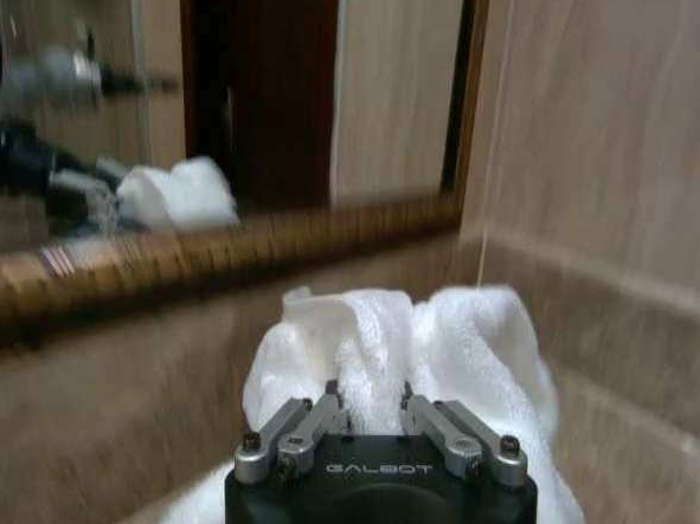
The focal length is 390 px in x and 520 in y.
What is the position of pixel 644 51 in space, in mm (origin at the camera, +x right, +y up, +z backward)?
(330, 177, -433)

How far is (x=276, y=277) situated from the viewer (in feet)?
1.02

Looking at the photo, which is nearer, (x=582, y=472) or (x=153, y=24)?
(x=582, y=472)

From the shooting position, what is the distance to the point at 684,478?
39.5 centimetres

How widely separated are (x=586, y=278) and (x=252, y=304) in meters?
0.42

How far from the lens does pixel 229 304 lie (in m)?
0.29

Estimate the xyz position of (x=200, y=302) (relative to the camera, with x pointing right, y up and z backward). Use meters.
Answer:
(-0.105, -0.021, -0.271)

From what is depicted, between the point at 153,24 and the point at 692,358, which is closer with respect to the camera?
the point at 692,358

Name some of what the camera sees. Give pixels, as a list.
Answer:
- towel (461, 344)

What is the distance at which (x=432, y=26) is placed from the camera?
608 mm

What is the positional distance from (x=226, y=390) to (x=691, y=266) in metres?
0.48

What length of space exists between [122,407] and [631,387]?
526 millimetres

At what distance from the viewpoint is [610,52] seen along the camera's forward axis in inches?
17.93

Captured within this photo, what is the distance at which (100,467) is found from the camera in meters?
0.25

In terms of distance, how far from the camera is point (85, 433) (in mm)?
236

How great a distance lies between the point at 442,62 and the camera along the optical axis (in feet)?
1.97

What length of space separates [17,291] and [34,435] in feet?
0.22

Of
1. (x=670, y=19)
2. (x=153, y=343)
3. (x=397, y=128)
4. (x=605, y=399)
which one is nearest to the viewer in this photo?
(x=153, y=343)
